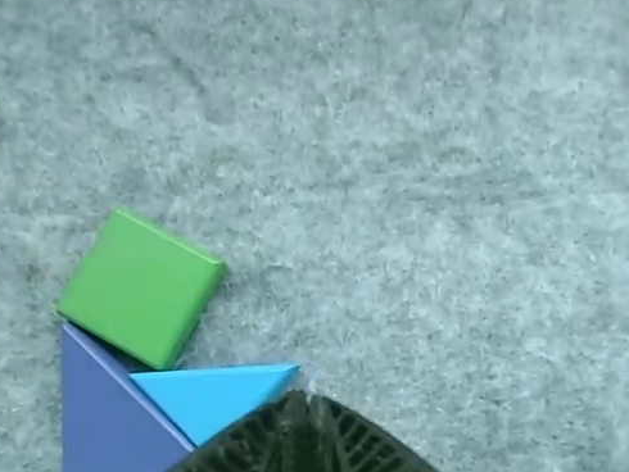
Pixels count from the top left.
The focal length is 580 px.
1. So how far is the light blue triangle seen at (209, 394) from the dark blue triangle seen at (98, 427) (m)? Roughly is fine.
roughly 0.03m
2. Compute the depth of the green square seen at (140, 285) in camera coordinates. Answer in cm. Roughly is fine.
roughly 16cm
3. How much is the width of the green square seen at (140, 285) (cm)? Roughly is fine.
roughly 4cm
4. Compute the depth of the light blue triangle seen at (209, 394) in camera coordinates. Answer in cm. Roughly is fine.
roughly 16cm
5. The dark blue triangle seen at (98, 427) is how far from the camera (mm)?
roughly 157mm
